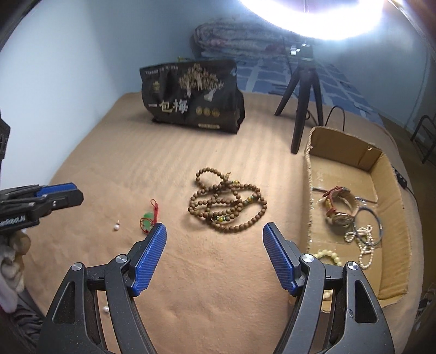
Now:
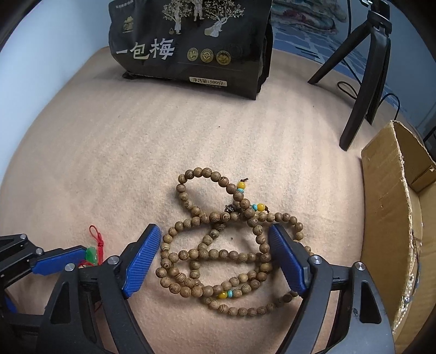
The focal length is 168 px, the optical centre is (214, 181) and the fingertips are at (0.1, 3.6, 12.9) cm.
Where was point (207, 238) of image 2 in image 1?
[212, 197]
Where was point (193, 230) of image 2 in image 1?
[205, 195]
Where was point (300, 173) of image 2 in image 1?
[259, 167]
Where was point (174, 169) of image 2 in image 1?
[195, 171]
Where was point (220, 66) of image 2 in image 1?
[214, 117]
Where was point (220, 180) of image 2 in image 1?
[217, 173]
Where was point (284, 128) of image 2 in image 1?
[251, 147]
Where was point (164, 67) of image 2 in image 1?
[182, 118]
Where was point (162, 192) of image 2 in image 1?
[190, 181]
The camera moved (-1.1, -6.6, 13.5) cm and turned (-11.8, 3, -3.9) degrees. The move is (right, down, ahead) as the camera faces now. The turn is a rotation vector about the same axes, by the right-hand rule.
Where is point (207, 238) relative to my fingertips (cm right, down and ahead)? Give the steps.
In image 1: (212, 197)
Lens distortion: small
Without the rotation = (212, 197) rotated by (11.8, -3, 3.9) degrees = (203, 162)
Parallax in y = 162 − 238 = -76 px
Pixels from centre = 162 − 181 = -19 px
Depth = (focal length × move down − pixels from centre × move ahead) ÷ parallax = (168 × (-6.6) − (-19) × 13.5) ÷ (-76) = (-1108.8 − (-256.5)) ÷ (-76) = -852.3 ÷ (-76) = 11.2 cm
Right of the camera ≈ -0.5 cm
Down from the camera ≈ 4.0 cm
Offset = (right, down, depth) − fingertips = (-0.5, 4.0, 11.2) − (0.1, 3.6, 12.9) = (-0.6, 0.4, -1.7) cm
Between the fingers? yes
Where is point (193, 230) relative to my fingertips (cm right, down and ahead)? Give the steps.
In image 1: (205, 195)
Lens distortion: small
Without the rotation = (205, 195) rotated by (11.8, -3, 3.9) degrees = (196, 159)
Parallax in y = 159 − 230 = -71 px
Pixels from centre = 159 − 181 = -22 px
Depth = (focal length × move down − pixels from centre × move ahead) ÷ parallax = (168 × (-6.6) − (-22) × 13.5) ÷ (-71) = (-1108.8 − (-297)) ÷ (-71) = -811.8 ÷ (-71) = 11.4 cm
Right of the camera ≈ -1.5 cm
Down from the camera ≈ 3.5 cm
Offset = (right, down, depth) − fingertips = (-1.5, 3.5, 11.4) − (0.1, 3.6, 12.9) = (-1.6, -0.1, -1.5) cm
Between the fingers? yes
